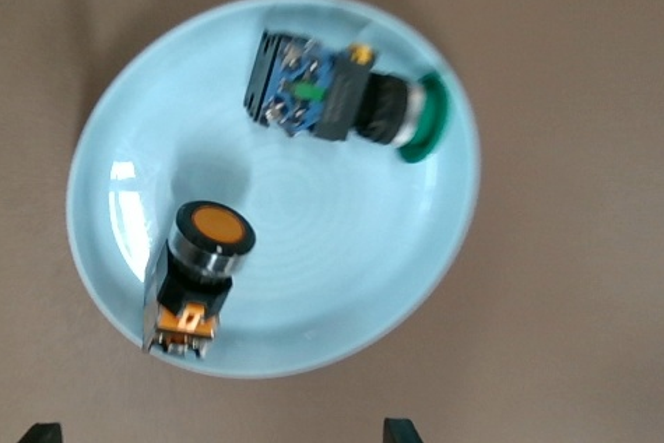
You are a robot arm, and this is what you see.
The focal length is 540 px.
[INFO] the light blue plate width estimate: 18.2 centimeters
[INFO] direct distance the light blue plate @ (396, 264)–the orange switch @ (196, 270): 11.9 centimeters
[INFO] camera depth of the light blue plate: 28.8 centimeters
